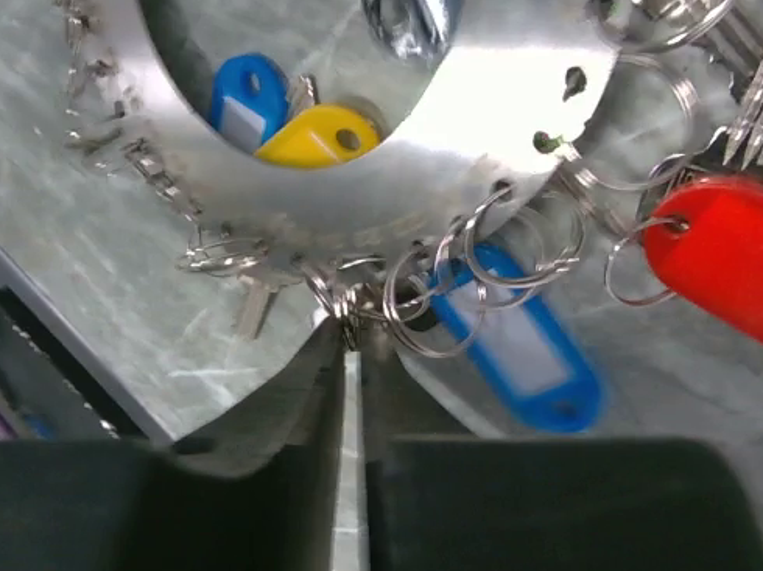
Suppose the blue key @ (248, 111) is rotated so it points at the red-headed key @ (751, 259). Does it then point left or right in the camera's view?
a) right
b) left
a
To move the view from the blue key @ (248, 111) over to the red-headed key @ (751, 259), should the frame pan left or right?
a) left
b) right
b
Which direction should the red-headed key @ (751, 259) be pushed, away from the camera or toward the camera, so it ends up the same distance from the lens as the blue key @ (248, 111)?
a) away from the camera
b) toward the camera
a
Turn the image upside down: which of the red-headed key @ (751, 259) or the blue key @ (248, 111) would now appear higher?
a) the red-headed key
b) the blue key
a
